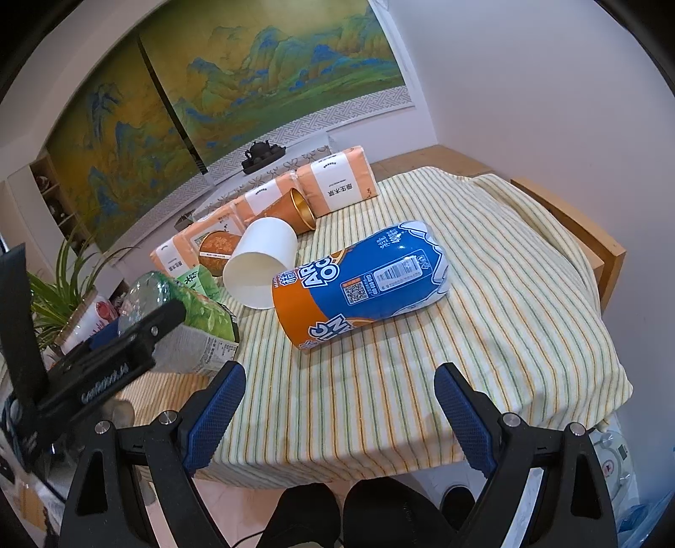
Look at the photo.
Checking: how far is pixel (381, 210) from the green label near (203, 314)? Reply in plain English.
I get 0.275 m.
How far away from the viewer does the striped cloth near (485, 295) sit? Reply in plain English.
Looks like 0.185 m.
